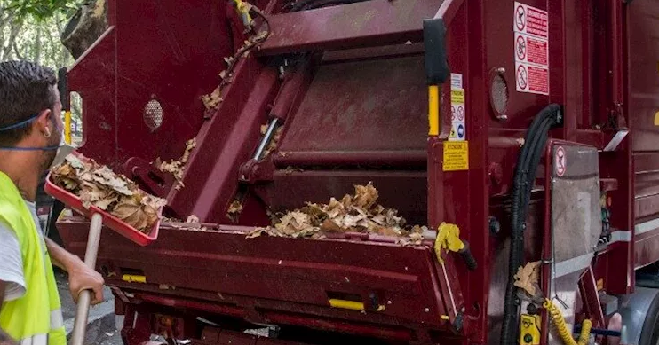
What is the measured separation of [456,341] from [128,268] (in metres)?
1.42

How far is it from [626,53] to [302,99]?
4.90ft

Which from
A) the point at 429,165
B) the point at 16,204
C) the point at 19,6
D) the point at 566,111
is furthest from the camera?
the point at 19,6

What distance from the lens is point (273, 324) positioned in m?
3.55

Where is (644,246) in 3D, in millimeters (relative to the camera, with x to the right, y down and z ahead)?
(1553, 367, 4492)

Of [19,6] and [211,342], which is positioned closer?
[211,342]

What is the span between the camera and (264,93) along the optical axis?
13.8 feet

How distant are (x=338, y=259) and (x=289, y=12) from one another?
171 cm

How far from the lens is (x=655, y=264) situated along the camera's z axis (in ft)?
17.5

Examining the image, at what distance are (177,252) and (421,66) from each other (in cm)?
144

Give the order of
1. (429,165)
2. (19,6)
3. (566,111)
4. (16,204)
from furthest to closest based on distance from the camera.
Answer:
1. (19,6)
2. (566,111)
3. (429,165)
4. (16,204)

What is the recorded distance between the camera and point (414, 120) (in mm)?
3846

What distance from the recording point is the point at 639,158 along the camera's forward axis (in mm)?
4371

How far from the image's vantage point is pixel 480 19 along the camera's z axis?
307cm

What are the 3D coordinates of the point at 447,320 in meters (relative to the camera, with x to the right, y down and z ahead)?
(0.38, 0.48, 2.89)

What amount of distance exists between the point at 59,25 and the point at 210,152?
707 inches

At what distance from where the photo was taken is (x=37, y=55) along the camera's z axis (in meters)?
28.1

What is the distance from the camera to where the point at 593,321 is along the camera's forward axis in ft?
12.5

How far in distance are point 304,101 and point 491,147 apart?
1340 millimetres

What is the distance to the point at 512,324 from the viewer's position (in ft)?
10.2

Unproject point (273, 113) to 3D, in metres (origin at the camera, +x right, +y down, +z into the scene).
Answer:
(-0.27, -0.28, 4.16)

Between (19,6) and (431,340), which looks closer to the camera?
(431,340)

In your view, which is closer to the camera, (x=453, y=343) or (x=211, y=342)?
(x=453, y=343)
